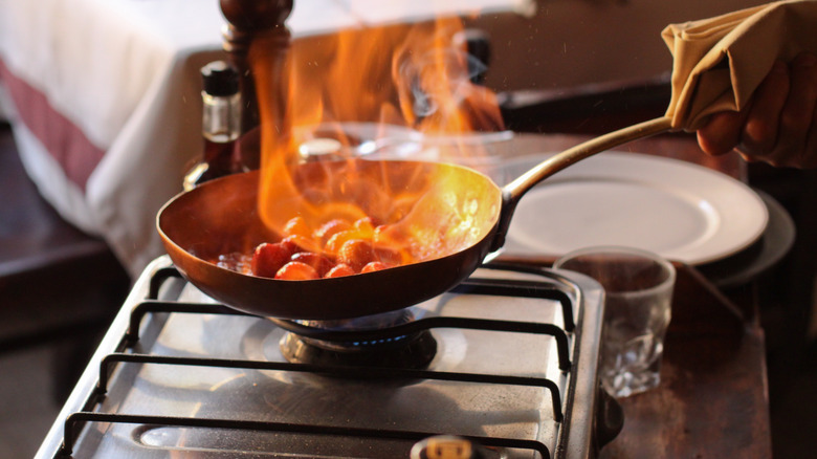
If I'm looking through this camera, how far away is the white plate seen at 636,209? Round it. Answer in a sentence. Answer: The z-distance from the camera to the white plate seen at 636,209 is 1.40 m.
